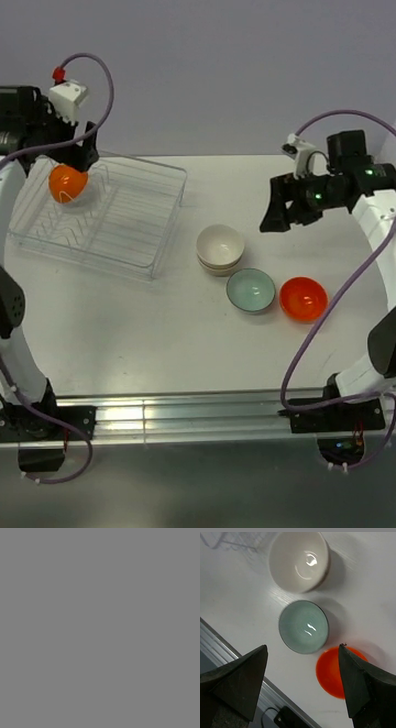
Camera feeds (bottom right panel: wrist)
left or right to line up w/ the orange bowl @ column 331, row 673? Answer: right
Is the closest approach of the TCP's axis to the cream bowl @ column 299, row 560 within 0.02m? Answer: no
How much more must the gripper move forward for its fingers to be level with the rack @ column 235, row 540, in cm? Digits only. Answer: 37.4
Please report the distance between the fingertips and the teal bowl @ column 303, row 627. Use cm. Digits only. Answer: 22.3
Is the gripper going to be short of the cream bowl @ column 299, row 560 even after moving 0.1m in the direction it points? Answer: yes
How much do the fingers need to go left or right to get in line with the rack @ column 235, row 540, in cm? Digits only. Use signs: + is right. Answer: -19.2
